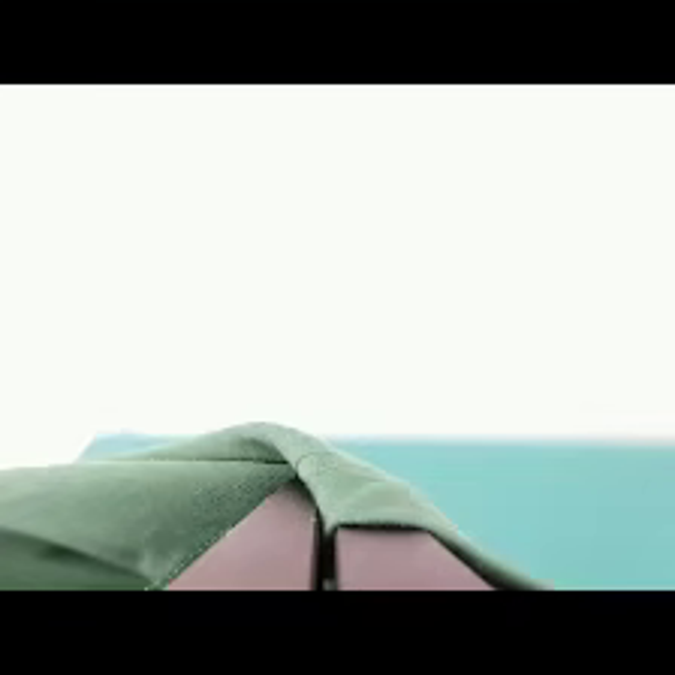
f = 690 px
Input: From this vantage point, how far off is the point at (203, 571)?
Output: Approximately 0.11 metres
Input: How far into the scene is the point at (296, 528), counting from the camera?
Output: Approximately 0.13 metres
Input: Find the depth of the point at (278, 558).
Output: Approximately 0.11 metres
